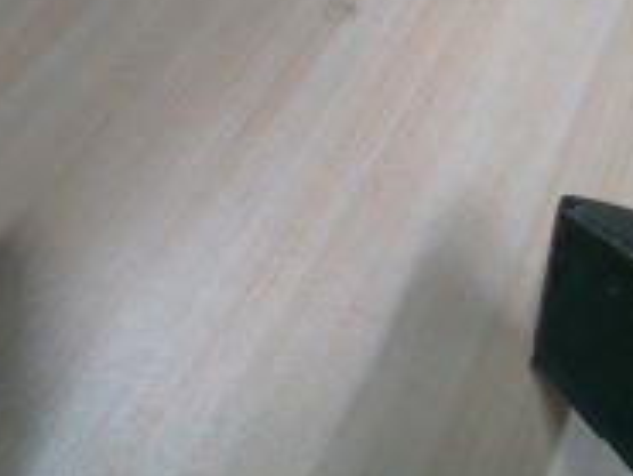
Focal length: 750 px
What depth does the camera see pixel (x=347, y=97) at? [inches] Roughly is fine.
5 in from the camera.

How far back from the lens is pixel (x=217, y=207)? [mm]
About 112 mm.

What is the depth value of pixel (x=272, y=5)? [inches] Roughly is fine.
I'd say 5 in.

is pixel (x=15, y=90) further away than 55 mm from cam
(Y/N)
Y

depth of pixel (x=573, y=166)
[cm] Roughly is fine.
Looks like 13 cm.

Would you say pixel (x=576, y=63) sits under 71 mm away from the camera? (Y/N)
N

